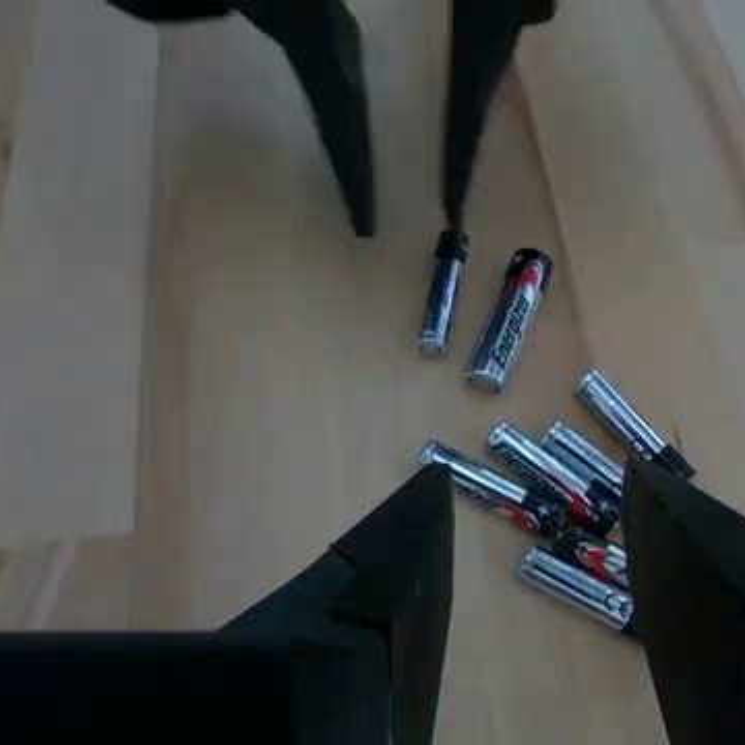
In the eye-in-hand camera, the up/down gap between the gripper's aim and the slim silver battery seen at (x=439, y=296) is 0.4 cm up.
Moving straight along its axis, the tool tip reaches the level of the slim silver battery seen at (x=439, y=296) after 11.2 cm.
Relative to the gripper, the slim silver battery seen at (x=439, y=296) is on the left.
